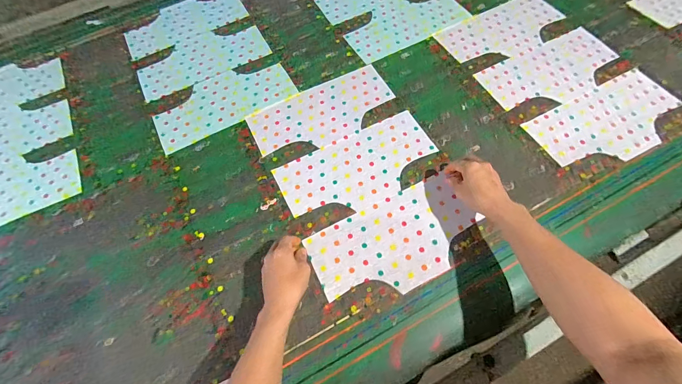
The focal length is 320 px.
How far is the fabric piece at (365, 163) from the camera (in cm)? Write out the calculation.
Edge pixels: (286, 203), (430, 139)
Actual size ≈ 31.9 cm
Size in pixels = √((430 - 286)² + (203 - 139)²) = 158 px
Depth = focal length × actual size / size in pixels = 320 × 31.9 / 158 = 64.6 cm
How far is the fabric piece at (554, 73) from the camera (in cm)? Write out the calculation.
Edge pixels: (494, 99), (610, 48)
Actual size ≈ 28.9 cm
Size in pixels = √((610 - 494)² + (99 - 48)²) = 127 px
Depth = focal length × actual size / size in pixels = 320 × 28.9 / 127 = 72.8 cm
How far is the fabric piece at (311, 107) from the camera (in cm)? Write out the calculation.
Edge pixels: (257, 144), (388, 86)
Actual size ≈ 32.3 cm
Size in pixels = √((388 - 257)² + (144 - 86)²) = 143 px
Depth = focal length × actual size / size in pixels = 320 × 32.3 / 143 = 72.3 cm
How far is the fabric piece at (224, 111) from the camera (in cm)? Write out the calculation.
Edge pixels: (157, 133), (286, 72)
Actual size ≈ 33.9 cm
Size in pixels = √((286 - 157)² + (133 - 72)²) = 143 px
Depth = focal length × actual size / size in pixels = 320 × 33.9 / 143 = 75.9 cm
